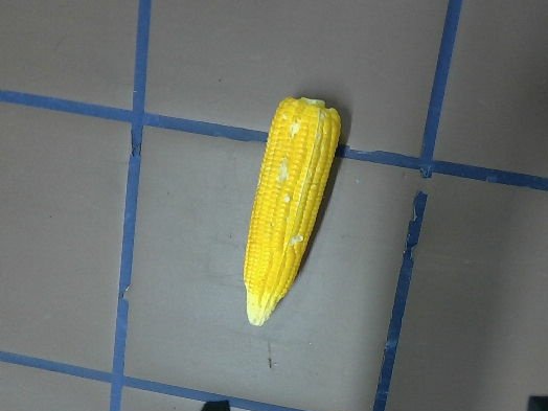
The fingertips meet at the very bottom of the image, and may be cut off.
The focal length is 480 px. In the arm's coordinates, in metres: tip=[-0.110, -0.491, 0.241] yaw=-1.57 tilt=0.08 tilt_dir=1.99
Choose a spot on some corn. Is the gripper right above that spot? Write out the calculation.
Corn: at (288, 224)
Going straight down, the gripper lands at: (376, 261)
Offset right in the picture ≈ -0.064 m
Offset up in the picture ≈ 0.038 m
Picture right, in the arm's axes = (cos(yaw), sin(yaw)) = (cos(-1.57), sin(-1.57)) = (0.001, -1.000)
Picture up, in the arm's axes = (-sin(yaw), cos(yaw)) = (1.000, 0.001)
Move = offset right * picture right + offset up * picture up = -0.064 * (0.001, -1.000) + 0.038 * (1.000, 0.001) = (0.038, 0.064) m
Goal = tip + move = (-0.110, -0.491) + (0.038, 0.064) = (-0.072, -0.427) m
Length of the move = sqrt(0.038^2 + 0.064^2) = 0.074 m
Lined up (within 0.02 m)? 0.074 >= 0.02, so no
